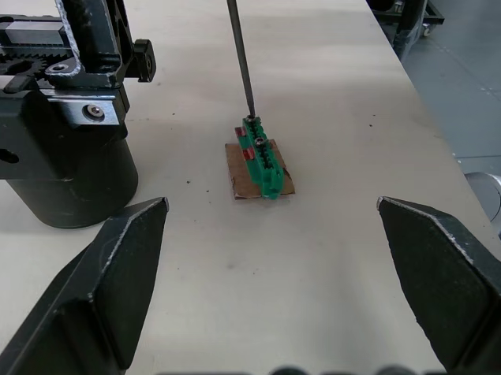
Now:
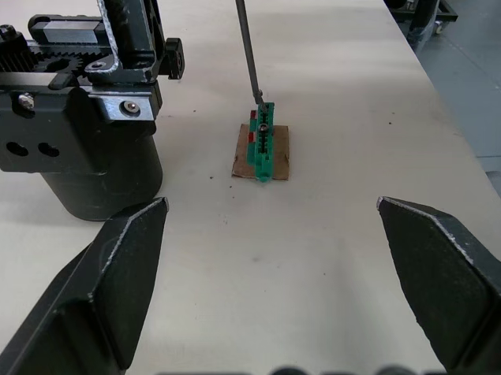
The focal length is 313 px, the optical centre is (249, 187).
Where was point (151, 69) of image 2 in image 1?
[115, 74]
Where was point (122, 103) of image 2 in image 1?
[85, 107]
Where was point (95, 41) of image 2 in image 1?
[60, 42]
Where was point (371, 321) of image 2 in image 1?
[346, 328]
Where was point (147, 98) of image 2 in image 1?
[110, 102]
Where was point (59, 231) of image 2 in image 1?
[29, 239]
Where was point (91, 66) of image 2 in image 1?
[52, 69]
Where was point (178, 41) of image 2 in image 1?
[148, 43]
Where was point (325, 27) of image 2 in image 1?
[309, 29]
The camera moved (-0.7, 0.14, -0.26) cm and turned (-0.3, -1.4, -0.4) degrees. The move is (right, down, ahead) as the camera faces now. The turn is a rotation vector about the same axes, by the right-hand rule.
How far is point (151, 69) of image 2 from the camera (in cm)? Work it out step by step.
In image 1: (115, 74)
Lens distortion: small
Corrected for the turn = (115, 74) rotated by (0.3, 1.4, 0.4) degrees = (125, 72)
Shift in x = 125 - 151 = -26 px
Pixels from centre = 125 - 249 = -124 px
Depth = (focal length * move right - pixels from centre * move ahead) / shift = (313 * (-0.7) - (-124) * (-0.26)) / (-26) = (-219.1 - 32.24) / (-26) = -251.34 / (-26) = 9.7 cm
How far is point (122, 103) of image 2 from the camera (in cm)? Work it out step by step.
In image 1: (85, 107)
Lens distortion: small
Corrected for the turn = (85, 107) rotated by (0.3, 1.4, 0.4) degrees = (95, 105)
Shift in x = 95 - 122 = -27 px
Pixels from centre = 95 - 249 = -154 px
Depth = (focal length * move right - pixels from centre * move ahead) / shift = (313 * (-0.7) - (-154) * (-0.26)) / (-27) = (-219.1 - 40.04) / (-27) = -259.14 / (-27) = 9.6 cm
